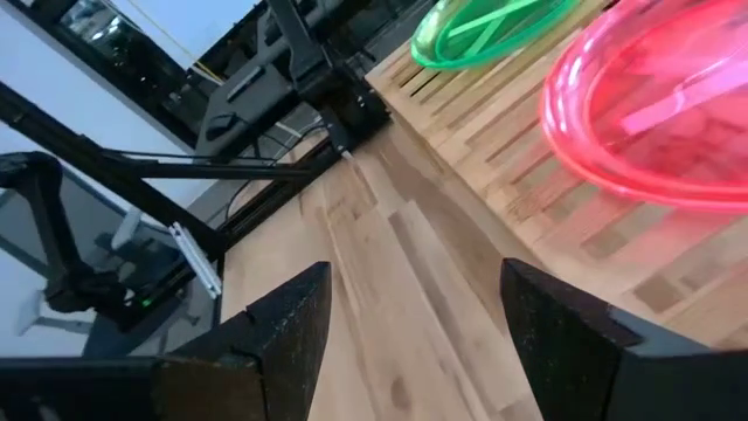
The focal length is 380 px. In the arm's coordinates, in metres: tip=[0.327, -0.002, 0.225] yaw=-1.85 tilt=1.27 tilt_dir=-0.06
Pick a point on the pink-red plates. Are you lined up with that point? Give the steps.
Pink-red plates: at (660, 111)
Spot straight below the gripper: below the picture
Gap right in the picture ≈ 0.096 m
Gap up in the picture ≈ 0.082 m
Picture right, in the arm's axes = (cos(yaw), sin(yaw)) = (cos(-1.85), sin(-1.85)) = (-0.276, -0.961)
Picture up, in the arm's axes = (-sin(yaw), cos(yaw)) = (0.961, -0.276)
Move = gap right * picture right + gap up * picture up = 0.096 * (-0.276, -0.961) + 0.082 * (0.961, -0.276) = (0.052, -0.115) m
Target = tip + move = (0.327, -0.002) + (0.052, -0.115) = (0.379, -0.117) m
Length of the move = sqrt(0.052^2 + (-0.115)^2) = 0.126 m
Lined up (within 0.02 m)? 0.126 >= 0.02, so no
